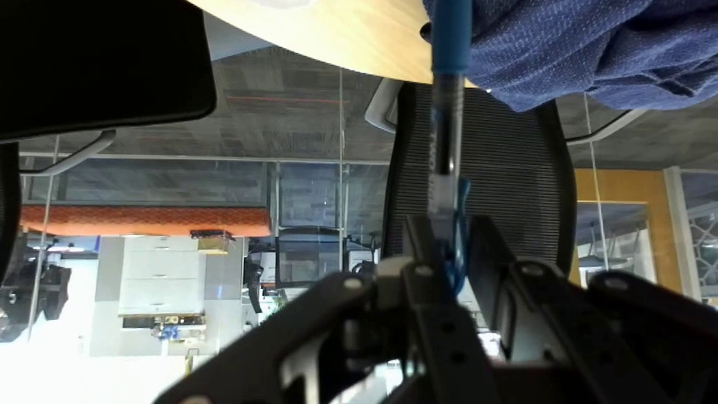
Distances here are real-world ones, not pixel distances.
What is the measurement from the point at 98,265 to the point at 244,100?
290.1 cm

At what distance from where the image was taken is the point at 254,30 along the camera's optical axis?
511mm

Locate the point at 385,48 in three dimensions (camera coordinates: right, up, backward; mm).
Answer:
(29, 170, -555)

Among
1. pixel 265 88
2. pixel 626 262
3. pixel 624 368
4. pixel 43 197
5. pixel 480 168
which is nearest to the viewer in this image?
pixel 624 368

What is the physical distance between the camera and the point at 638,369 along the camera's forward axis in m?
0.086

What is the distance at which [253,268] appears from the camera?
4.718m

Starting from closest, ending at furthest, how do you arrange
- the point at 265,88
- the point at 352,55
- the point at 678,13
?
1. the point at 678,13
2. the point at 352,55
3. the point at 265,88

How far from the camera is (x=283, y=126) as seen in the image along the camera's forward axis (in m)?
2.897

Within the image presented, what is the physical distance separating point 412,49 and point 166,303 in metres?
4.555

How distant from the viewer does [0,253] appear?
1.311m

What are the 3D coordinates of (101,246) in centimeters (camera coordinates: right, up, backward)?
(-235.6, -40.5, -458.7)

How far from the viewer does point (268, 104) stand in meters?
2.615

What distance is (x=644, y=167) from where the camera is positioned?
167.75 inches

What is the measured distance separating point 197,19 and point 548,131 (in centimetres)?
82.0

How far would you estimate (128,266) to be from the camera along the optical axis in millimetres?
4557

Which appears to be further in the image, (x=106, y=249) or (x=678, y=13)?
(x=106, y=249)

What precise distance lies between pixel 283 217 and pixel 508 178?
315.1 cm

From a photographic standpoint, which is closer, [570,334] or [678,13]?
[570,334]

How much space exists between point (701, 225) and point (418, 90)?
4.546 metres

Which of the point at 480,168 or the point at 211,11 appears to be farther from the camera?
the point at 480,168

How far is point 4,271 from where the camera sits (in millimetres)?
1321

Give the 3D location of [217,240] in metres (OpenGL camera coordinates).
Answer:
(-1.000, -0.270, -3.547)

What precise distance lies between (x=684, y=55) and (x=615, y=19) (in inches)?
3.51
